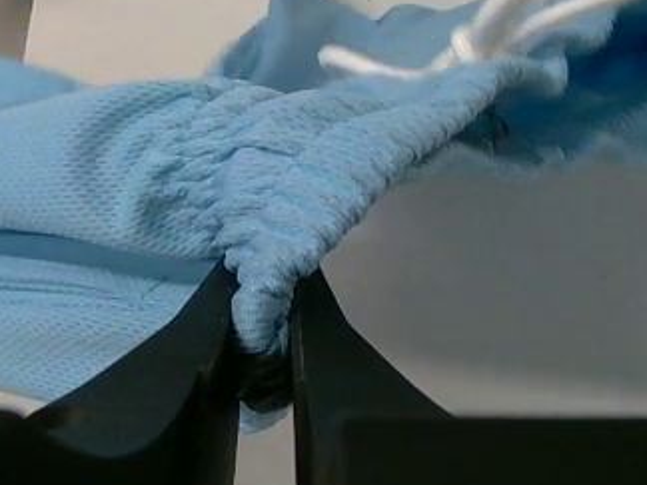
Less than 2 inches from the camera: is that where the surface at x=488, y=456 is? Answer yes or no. yes
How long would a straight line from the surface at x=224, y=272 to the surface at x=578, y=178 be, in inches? Approximately 17.6 inches.
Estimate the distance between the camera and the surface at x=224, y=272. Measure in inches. Around 5.2 inches.
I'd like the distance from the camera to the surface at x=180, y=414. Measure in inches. That's 2.9 inches.
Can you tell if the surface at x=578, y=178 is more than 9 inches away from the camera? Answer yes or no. yes
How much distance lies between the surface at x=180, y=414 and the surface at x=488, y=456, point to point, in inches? Approximately 1.8 inches.
